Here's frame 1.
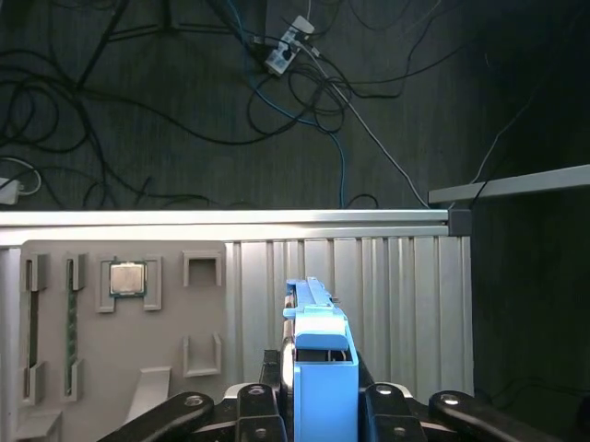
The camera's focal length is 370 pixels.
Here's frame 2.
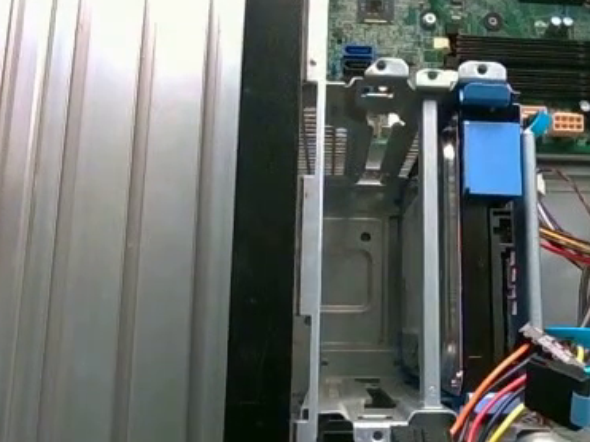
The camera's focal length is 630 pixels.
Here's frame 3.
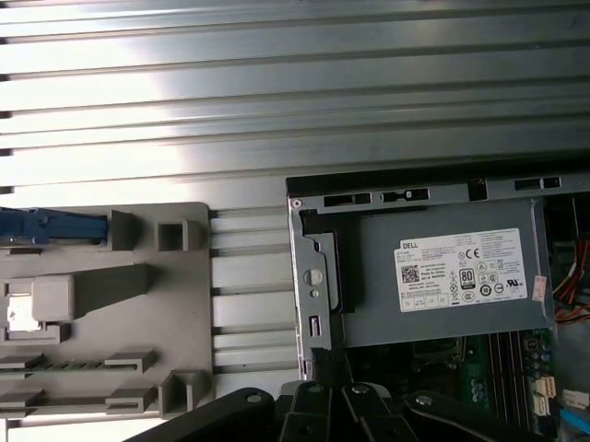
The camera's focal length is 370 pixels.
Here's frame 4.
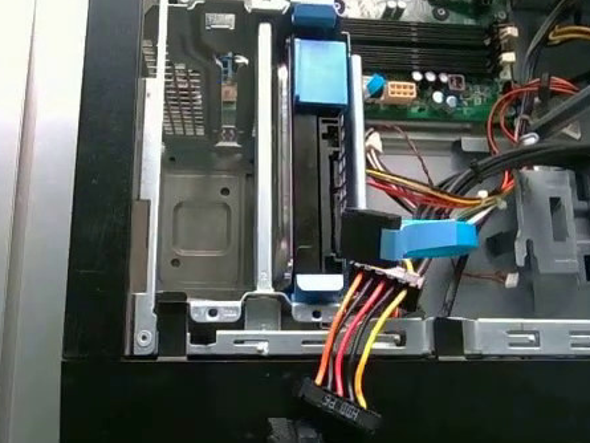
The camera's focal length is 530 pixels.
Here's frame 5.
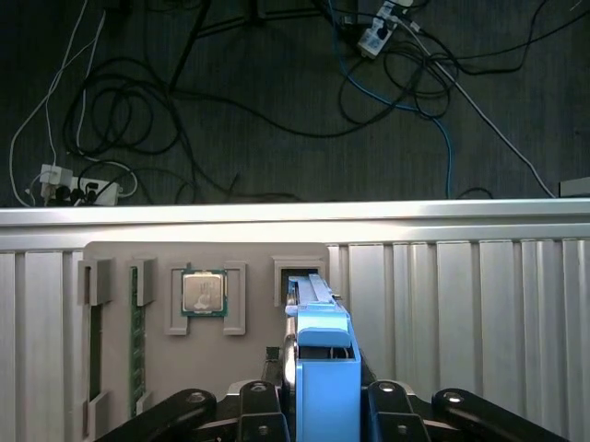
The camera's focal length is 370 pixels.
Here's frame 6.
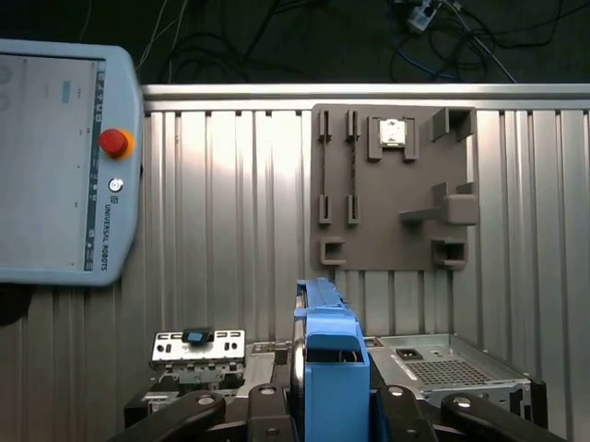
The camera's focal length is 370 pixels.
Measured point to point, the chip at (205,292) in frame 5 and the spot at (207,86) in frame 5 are 96.4 cm apart.
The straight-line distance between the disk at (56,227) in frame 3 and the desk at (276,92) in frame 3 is 23.9 cm.
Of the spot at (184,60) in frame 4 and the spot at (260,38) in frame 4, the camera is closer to the spot at (260,38) in frame 4.
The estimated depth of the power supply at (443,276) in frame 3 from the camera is 21.6 cm.
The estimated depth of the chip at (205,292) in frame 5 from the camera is 29.4 cm.
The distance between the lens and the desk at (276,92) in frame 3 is 37.9 cm.
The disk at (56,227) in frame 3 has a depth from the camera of 25.8 cm.
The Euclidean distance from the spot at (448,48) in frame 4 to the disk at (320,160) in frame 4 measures 21.8 cm.
